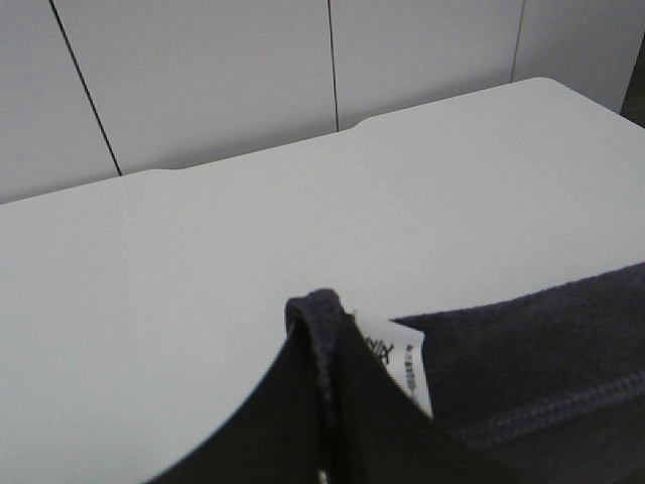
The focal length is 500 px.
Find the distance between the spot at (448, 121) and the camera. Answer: ~91.5 centimeters
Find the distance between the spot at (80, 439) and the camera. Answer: ~48.8 centimeters
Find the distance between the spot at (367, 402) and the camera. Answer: ~8.0 centimeters
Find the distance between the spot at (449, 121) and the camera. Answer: ~91.5 centimeters
